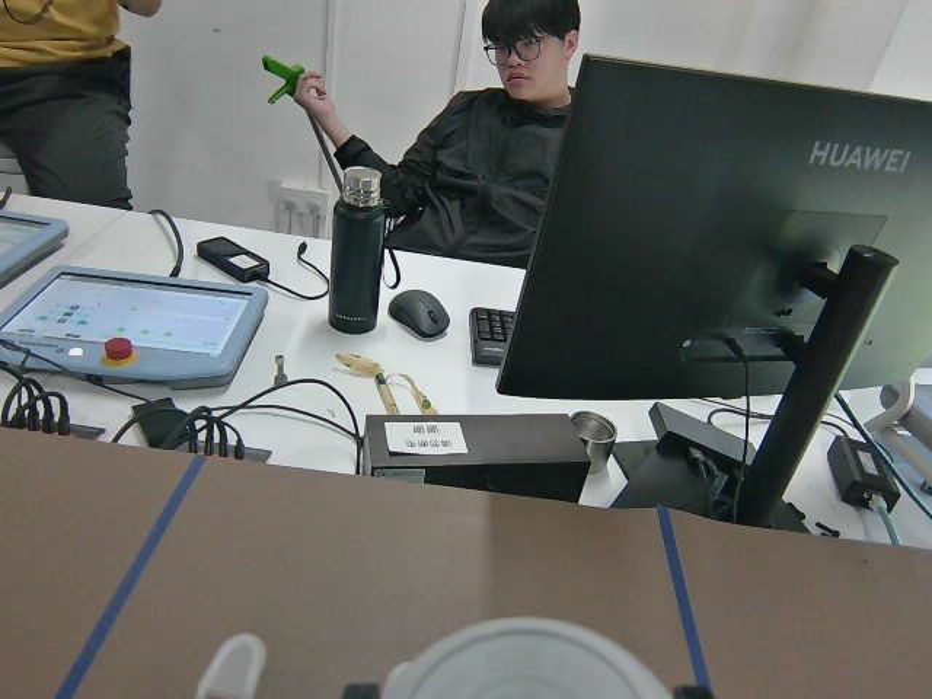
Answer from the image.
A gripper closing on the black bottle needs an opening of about 6.6cm.
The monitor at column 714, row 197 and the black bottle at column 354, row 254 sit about 48.8cm from each other.
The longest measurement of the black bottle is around 22.8cm.
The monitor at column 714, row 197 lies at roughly 55.9cm from the camera.
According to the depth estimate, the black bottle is 89.4cm from the camera.
